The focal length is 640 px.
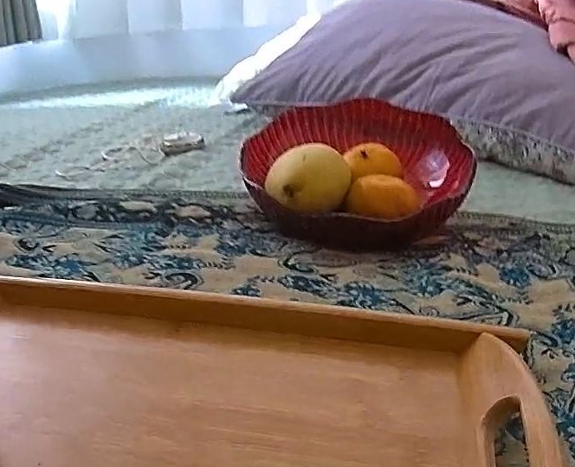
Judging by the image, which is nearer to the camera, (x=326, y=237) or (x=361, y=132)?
(x=326, y=237)

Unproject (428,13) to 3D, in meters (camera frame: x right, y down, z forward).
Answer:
(0.233, -0.373, 1.021)

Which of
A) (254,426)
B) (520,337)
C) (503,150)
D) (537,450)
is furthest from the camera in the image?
(503,150)

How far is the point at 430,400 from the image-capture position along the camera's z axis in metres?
0.32

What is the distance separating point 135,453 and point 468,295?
0.873ft

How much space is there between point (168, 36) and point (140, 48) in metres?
0.09

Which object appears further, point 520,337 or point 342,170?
point 342,170

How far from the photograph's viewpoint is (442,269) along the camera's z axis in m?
0.49

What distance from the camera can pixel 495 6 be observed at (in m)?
1.07

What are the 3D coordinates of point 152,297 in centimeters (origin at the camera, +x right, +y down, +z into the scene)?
(-8.4, 3.9, 39.6)

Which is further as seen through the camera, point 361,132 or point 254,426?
point 361,132

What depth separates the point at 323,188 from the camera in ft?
1.83

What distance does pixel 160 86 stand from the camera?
1.61m

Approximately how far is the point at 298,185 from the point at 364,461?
311 mm

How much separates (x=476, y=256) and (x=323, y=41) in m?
0.64

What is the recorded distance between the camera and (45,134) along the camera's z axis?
107.9cm

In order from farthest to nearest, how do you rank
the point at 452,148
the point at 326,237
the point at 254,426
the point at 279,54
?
the point at 279,54
the point at 452,148
the point at 326,237
the point at 254,426

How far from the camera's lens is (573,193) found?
2.566ft

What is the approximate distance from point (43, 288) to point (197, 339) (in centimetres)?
11.8

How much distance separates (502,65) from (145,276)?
0.67 meters

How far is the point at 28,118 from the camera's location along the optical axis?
4.222 feet

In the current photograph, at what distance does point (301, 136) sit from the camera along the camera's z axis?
2.199ft

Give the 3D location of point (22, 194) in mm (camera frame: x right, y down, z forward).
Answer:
(-288, -51, 667)
